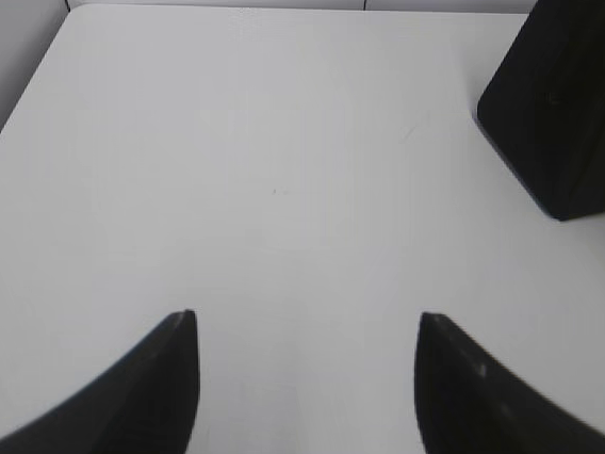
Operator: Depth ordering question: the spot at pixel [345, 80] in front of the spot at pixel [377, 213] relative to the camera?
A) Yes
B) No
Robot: B) No
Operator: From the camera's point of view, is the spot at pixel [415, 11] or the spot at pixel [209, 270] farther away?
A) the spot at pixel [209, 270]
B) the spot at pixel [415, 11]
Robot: B) the spot at pixel [415, 11]
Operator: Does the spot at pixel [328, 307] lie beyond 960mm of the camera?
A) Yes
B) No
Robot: B) No
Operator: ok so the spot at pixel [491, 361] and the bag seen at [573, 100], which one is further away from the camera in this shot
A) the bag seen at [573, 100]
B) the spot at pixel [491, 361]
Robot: A) the bag seen at [573, 100]
